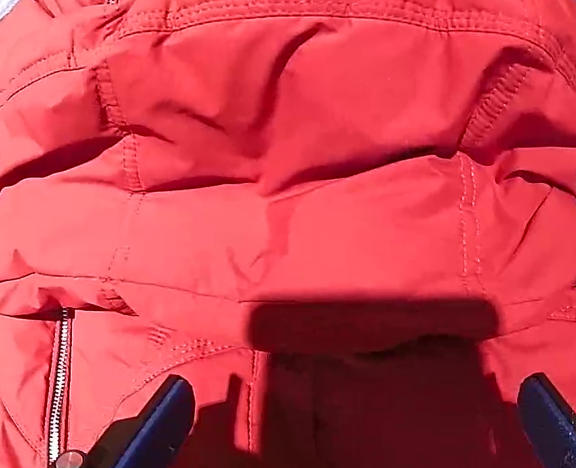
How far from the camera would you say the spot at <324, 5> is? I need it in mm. approx. 136 mm
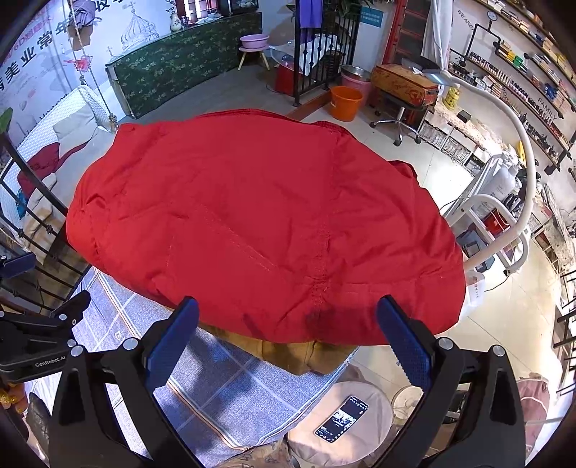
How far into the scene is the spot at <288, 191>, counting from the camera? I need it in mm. approx. 192 mm
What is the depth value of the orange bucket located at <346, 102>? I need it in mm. approx. 1644 mm
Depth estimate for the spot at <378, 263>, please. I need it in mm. approx. 158 mm
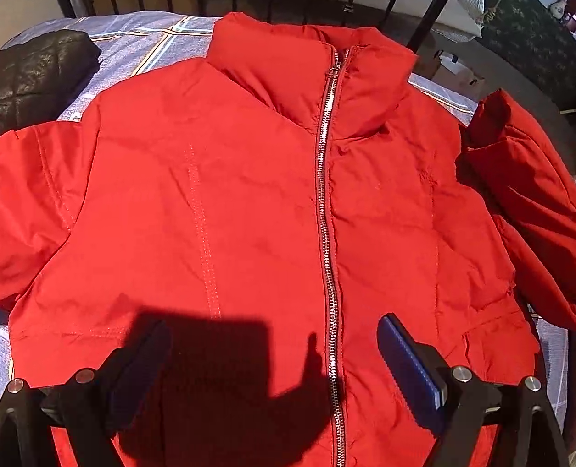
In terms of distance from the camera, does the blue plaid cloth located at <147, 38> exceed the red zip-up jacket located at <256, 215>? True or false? true
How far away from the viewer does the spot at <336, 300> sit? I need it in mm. approx. 204 mm
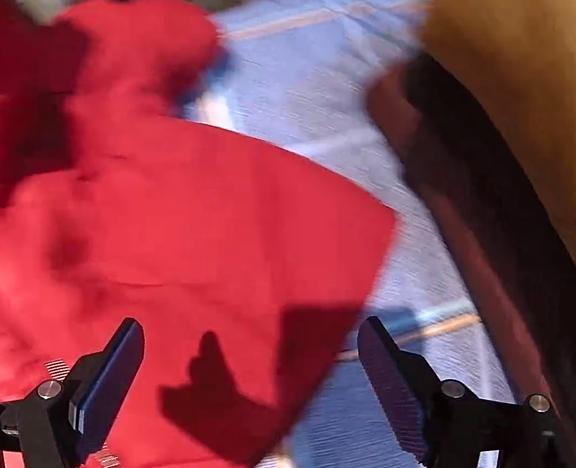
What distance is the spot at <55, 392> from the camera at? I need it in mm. approx. 62 mm
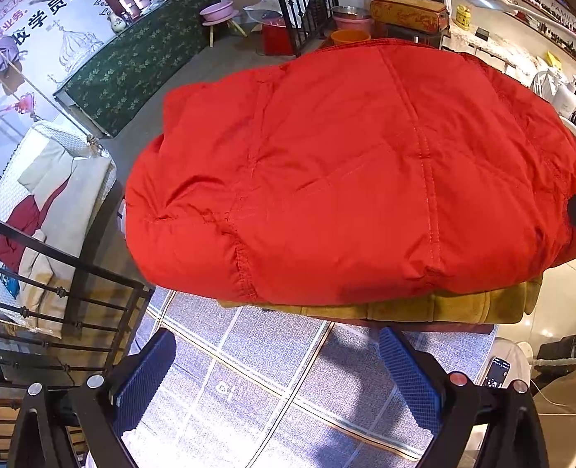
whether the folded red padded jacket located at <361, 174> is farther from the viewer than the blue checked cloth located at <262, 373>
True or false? false
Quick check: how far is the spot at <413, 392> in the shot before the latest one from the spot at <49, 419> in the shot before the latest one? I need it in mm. approx. 88 mm
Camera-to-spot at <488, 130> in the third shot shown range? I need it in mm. approx. 264 mm
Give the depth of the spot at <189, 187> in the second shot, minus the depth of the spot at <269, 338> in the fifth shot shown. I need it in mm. -217 mm
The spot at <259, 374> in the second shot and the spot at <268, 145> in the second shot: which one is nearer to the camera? the spot at <268, 145> in the second shot
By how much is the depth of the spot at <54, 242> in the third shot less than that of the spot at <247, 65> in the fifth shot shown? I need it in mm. 1563 mm
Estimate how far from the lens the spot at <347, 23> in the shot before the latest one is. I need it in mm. approx. 276 mm
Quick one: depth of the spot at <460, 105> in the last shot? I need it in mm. approx. 145 mm
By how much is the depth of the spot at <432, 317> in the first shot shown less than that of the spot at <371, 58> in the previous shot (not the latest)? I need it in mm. 113 mm
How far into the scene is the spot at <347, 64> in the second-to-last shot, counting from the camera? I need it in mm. approx. 263 mm
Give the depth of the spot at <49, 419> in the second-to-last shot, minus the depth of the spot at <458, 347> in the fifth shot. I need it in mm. -257 mm
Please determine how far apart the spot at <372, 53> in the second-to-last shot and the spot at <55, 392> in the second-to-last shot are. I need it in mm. approx. 312 mm
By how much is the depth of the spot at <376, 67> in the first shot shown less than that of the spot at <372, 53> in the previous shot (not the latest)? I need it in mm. 120 mm
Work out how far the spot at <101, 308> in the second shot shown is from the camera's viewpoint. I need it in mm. approx. 430 mm
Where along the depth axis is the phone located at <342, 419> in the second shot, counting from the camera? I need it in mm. approx. 413 mm
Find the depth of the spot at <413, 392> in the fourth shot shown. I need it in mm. approx. 76 mm
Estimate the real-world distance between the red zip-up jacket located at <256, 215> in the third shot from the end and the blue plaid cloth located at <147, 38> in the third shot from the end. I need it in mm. approx. 383 mm
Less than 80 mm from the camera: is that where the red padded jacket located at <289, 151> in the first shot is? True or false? false
